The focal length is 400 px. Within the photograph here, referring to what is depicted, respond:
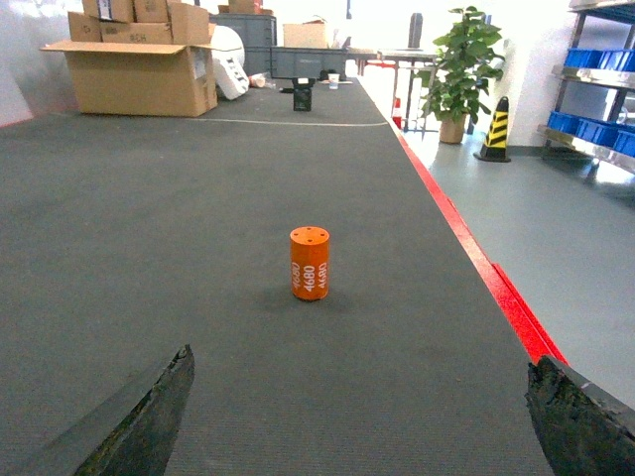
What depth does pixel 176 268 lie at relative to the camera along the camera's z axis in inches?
21.22

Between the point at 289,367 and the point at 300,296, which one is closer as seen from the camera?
the point at 289,367

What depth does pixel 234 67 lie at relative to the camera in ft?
6.354

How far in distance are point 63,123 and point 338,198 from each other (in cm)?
112.7

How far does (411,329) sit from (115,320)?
1.066 ft

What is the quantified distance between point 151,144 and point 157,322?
0.841m

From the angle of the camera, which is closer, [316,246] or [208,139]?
[316,246]

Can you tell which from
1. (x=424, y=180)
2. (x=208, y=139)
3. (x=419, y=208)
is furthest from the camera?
(x=208, y=139)

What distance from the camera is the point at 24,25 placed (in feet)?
4.534

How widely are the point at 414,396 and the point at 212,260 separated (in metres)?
0.333

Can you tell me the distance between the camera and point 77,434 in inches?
2.66

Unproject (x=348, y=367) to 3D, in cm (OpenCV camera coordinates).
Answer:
(2.4, 11.7, 38.3)

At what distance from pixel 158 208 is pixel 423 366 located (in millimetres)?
554

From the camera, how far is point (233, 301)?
1.549 feet

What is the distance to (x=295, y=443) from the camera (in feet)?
1.023

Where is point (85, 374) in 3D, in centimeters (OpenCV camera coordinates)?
(-22.1, 11.9, 36.7)

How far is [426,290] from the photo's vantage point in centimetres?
50.8

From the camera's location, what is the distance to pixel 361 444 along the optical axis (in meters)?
0.311

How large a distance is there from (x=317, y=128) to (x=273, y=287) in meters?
0.992

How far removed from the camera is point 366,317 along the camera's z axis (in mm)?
452

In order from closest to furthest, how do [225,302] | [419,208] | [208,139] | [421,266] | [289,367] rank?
[289,367], [225,302], [421,266], [419,208], [208,139]

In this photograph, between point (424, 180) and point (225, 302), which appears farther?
point (424, 180)

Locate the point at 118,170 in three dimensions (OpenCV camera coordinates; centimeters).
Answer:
(-47.4, -17.6, 91.4)
